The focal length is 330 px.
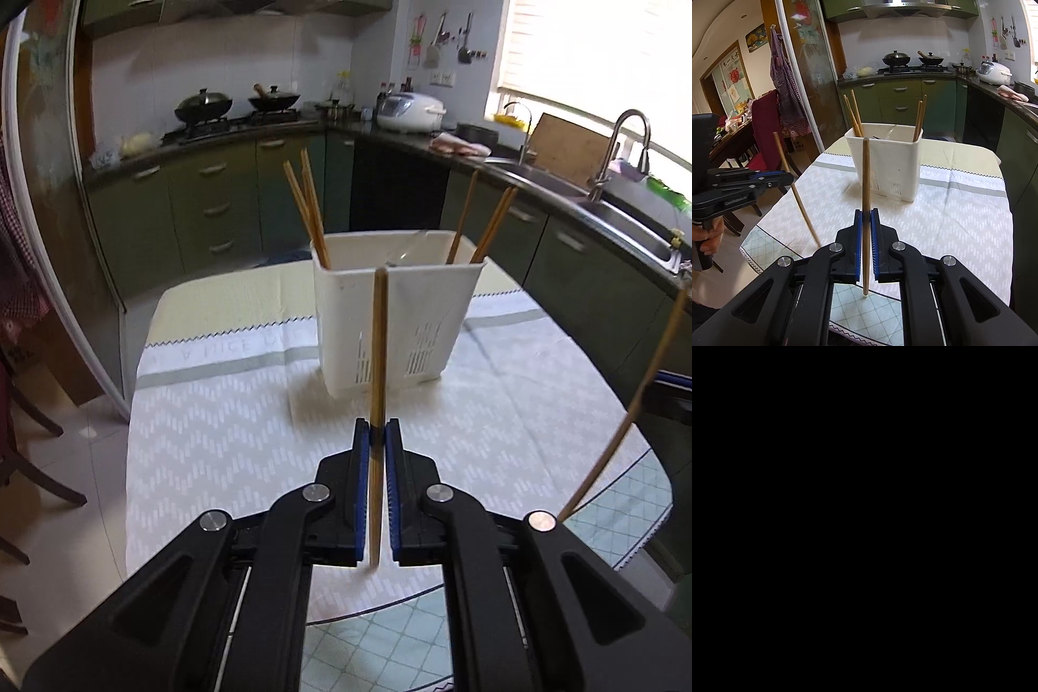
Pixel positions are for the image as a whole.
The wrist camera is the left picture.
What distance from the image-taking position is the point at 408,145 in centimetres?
109.0

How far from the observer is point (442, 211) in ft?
3.65

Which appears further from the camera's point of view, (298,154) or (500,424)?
(298,154)

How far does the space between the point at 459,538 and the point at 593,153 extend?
1518mm

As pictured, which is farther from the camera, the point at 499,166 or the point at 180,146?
the point at 180,146

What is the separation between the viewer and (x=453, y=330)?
30.9 centimetres

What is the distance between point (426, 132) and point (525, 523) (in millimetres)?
1693

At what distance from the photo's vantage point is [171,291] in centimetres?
48.5

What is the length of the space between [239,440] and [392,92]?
2.10m

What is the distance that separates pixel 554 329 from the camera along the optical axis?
44.5 cm

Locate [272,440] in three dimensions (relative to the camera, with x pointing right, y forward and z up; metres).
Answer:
(-0.073, 0.308, -0.092)

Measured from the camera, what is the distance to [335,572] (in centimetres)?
22.1

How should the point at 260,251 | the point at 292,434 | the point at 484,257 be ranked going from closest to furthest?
the point at 484,257, the point at 292,434, the point at 260,251

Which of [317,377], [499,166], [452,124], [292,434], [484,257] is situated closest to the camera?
[484,257]

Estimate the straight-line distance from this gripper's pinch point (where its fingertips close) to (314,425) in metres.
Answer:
0.20

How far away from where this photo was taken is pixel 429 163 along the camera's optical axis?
3.455ft

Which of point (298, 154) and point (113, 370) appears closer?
point (113, 370)

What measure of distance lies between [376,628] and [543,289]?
973 millimetres

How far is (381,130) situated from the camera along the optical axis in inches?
53.13

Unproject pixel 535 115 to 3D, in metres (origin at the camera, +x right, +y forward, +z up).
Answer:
(0.856, 1.065, 1.103)

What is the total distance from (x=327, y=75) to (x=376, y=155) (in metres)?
1.13

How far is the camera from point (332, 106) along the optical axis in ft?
5.26

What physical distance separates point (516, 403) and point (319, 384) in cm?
23.0

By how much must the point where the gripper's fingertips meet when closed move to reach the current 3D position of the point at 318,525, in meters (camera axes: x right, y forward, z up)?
(-0.019, -0.057, -0.008)

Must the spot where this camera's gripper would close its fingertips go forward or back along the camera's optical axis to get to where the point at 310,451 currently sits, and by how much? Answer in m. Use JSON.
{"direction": "forward", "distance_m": 0.172}

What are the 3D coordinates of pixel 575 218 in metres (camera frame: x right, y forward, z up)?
(0.608, 0.673, 0.349)

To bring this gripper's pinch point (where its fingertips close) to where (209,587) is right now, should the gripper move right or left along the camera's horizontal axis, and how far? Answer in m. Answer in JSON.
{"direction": "left", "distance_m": 0.040}
